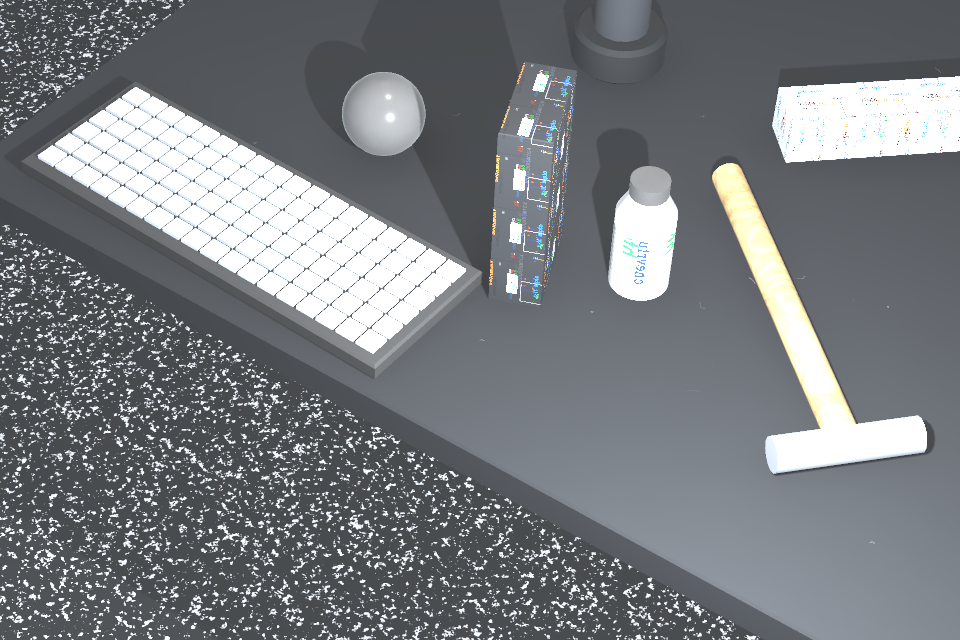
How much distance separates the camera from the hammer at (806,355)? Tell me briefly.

5.1 ft, roughly.

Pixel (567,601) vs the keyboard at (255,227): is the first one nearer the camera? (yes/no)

No.

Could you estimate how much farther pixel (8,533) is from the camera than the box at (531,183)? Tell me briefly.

Around 2.9 ft, I think.

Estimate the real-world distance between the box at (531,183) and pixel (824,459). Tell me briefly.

Looks like 0.9 ft.

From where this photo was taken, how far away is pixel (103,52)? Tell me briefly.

Pixel (103,52) sits about 9.9 ft away.

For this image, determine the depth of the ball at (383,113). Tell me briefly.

Roughly 5.5 ft.

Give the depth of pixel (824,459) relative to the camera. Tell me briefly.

The depth is 4.9 ft.

